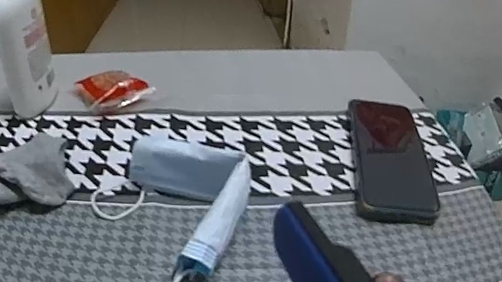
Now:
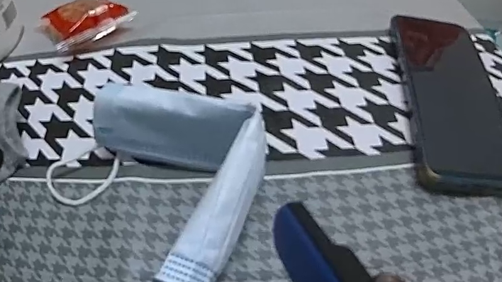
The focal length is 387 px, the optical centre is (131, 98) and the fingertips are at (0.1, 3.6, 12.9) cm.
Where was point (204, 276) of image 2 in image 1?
[212, 254]
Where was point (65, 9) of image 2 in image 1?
[97, 78]
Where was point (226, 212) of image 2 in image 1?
[227, 214]
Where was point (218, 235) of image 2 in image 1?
[221, 228]
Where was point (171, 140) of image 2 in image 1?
[186, 177]
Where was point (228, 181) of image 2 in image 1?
[227, 196]
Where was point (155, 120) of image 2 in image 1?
[177, 161]
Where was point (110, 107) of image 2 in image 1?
[146, 151]
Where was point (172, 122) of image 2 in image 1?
[189, 163]
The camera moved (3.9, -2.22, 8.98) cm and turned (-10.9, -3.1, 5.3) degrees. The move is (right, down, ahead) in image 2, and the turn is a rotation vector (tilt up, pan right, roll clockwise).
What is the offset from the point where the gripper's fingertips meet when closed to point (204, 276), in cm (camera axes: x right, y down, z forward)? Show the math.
Same point in image 1: (212, 254)
Lens distortion: large, but it has little effect on this depth
With the camera's turn undone = (212, 254) rotated by (10.9, 3.1, -5.3) degrees = (239, 167)
Disparity in y = 167 - 276 = -109 px
Pixels from centre = 167 - 98 = 69 px
Depth = (focal length * move down - pixels from centre * move ahead) / disparity = (387 * (-2.22) - 69 * 8.98) / (-109) = (-859.14 - 619.62) / (-109) = -1478.76 / (-109) = 13.6 cm
Right of the camera ~ 2.8 cm
Down from the camera ~ 6.8 cm
Offset = (right, down, depth) - fingertips = (2.8, 6.8, 13.6) - (0.1, 3.6, 12.9) = (2.7, 3.2, 0.7) cm
Would the fingertips close on that exact spot? no
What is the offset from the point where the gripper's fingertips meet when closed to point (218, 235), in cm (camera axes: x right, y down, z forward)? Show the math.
Same point in image 1: (221, 228)
Lens distortion: large, but it has little effect on this depth
With the camera's turn undone = (221, 228) rotated by (10.9, 3.1, -5.3) degrees = (247, 142)
Disparity in y = 142 - 235 = -93 px
Pixels from centre = 142 - 98 = 44 px
Depth = (focal length * move down - pixels from centre * move ahead) / disparity = (387 * (-2.22) - 44 * 8.98) / (-93) = (-859.14 - 395.12) / (-93) = -1254.26 / (-93) = 13.5 cm
Right of the camera ~ 3.2 cm
Down from the camera ~ 5.1 cm
Offset = (right, down, depth) - fingertips = (3.2, 5.1, 13.5) - (0.1, 3.6, 12.9) = (3.1, 1.5, 0.6) cm
Would the fingertips close on that exact spot? maybe
